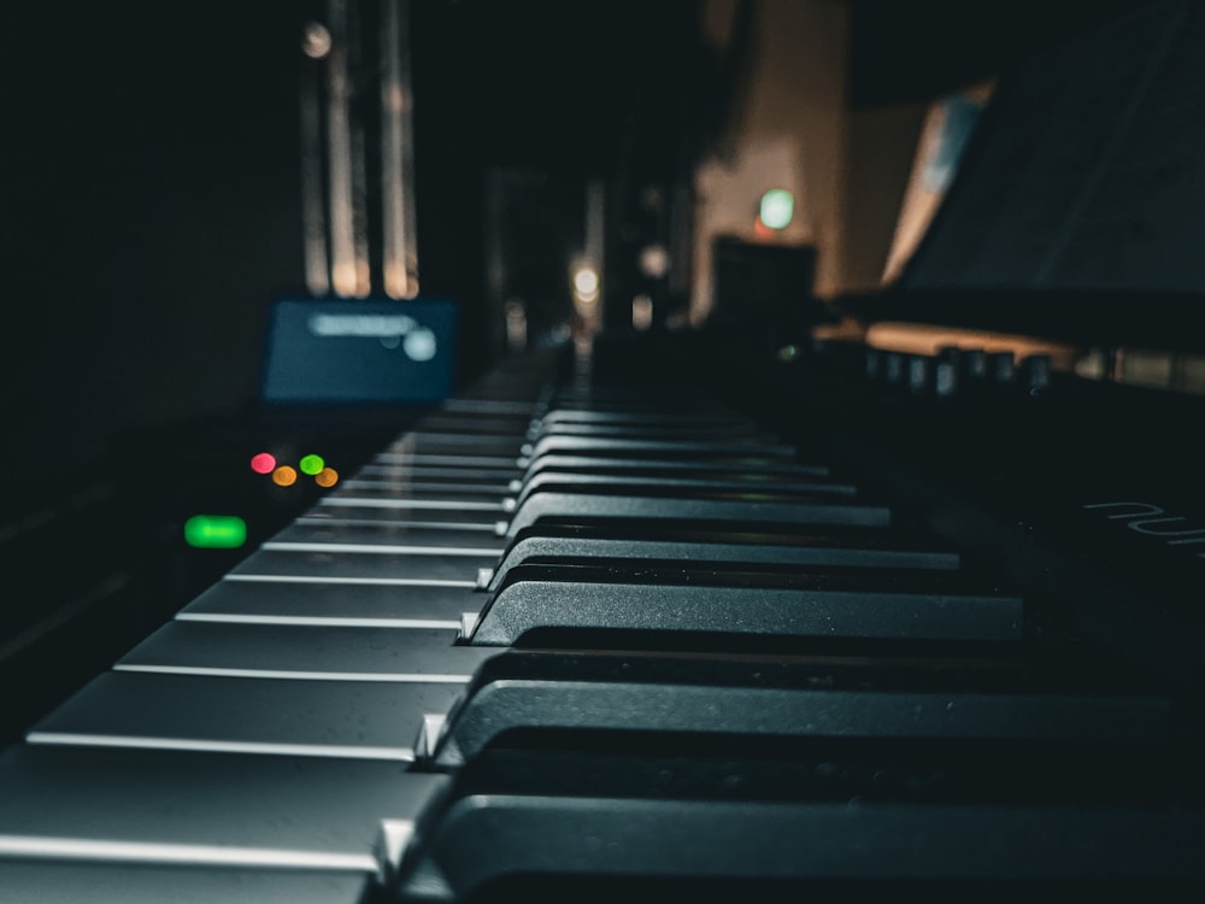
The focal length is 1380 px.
The black piano key at pixel (795,698) — depth?
=> 17.0 cm
From the camera, how far is pixel (838,776)?
=> 16.0 cm
Tell me the distance between the camera and the white piano key at pixel (246,715).
=> 17.6 cm
How far are the white piano key at pixel (246,715) and the black piano key at pixel (795,698) from each other?
=> 6.9 cm
What's the z-distance of pixel (665,600) from the camera?
=> 19.5 cm
What's the z-distance of pixel (1165,591) from the camera?
=> 17.9 cm
what's the real distance pixel (547,606) to pixel (665,600)
=> 1.7 cm
